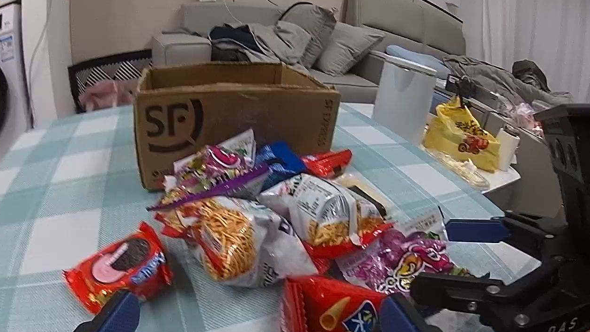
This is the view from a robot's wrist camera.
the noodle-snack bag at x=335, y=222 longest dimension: 4 inches.
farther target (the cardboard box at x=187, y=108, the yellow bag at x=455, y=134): The yellow bag.
